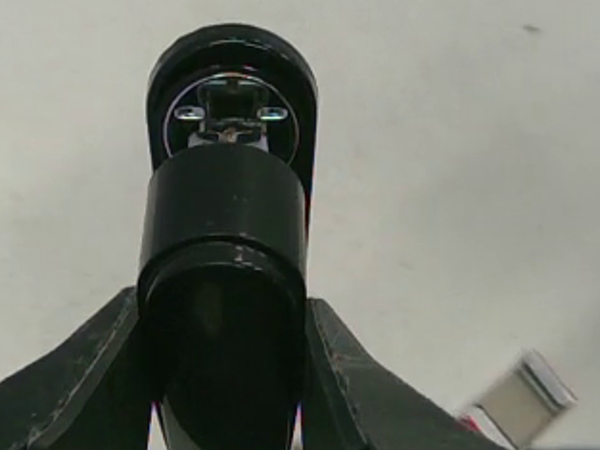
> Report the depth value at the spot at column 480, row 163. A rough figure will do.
approx. 54 cm
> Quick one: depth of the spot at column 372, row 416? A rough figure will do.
approx. 8 cm
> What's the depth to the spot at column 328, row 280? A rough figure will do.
approx. 48 cm
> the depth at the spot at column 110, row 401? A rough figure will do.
approx. 9 cm
